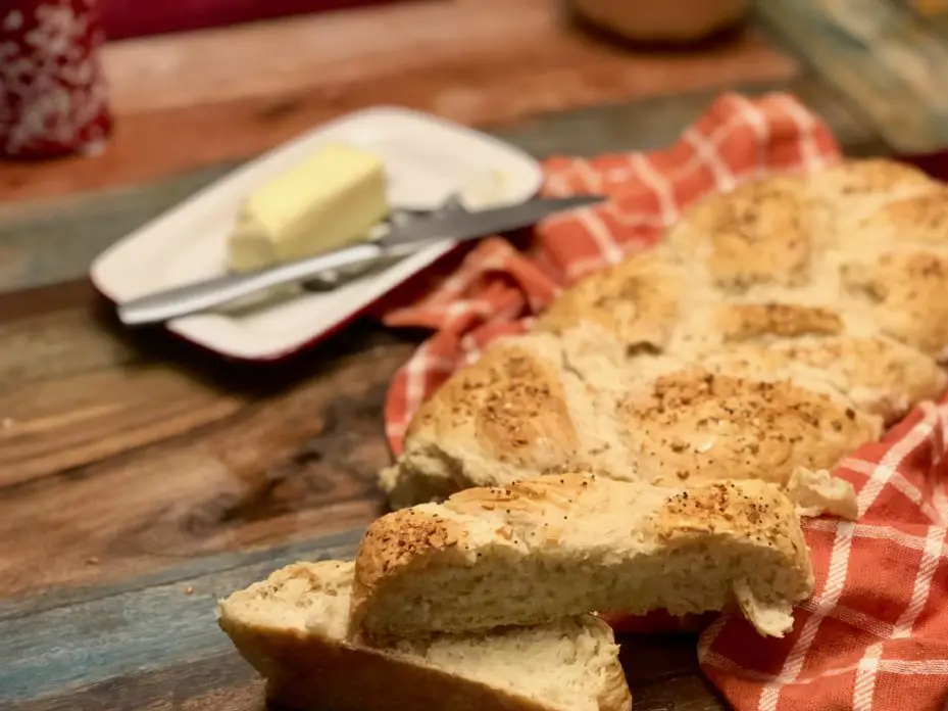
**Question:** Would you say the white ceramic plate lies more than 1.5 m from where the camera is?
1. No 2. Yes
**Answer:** 1

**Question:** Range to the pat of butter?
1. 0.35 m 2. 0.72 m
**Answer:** 2

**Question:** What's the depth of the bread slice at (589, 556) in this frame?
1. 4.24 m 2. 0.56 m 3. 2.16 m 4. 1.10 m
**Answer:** 2

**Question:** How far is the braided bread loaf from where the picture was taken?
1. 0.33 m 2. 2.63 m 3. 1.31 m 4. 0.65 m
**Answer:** 4

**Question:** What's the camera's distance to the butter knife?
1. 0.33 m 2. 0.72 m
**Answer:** 2

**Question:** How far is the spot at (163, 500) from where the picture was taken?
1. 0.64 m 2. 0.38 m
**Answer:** 1

